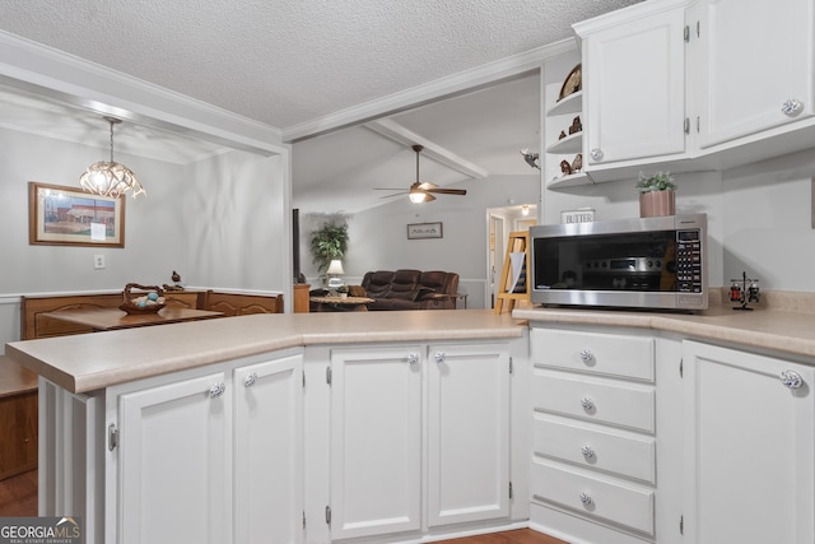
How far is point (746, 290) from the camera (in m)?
1.620
